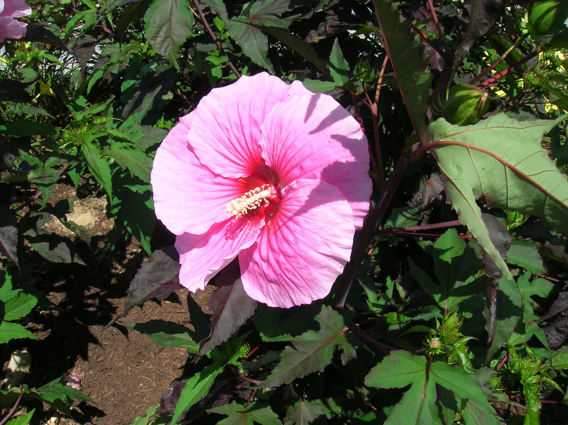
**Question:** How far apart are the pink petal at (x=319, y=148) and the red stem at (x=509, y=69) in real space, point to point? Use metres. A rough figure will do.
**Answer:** 0.16

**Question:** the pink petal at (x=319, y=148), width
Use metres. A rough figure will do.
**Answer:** 0.10

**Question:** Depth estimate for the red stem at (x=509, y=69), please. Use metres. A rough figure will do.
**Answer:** 0.38

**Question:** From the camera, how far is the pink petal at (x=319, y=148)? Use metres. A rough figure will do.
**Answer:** 0.37

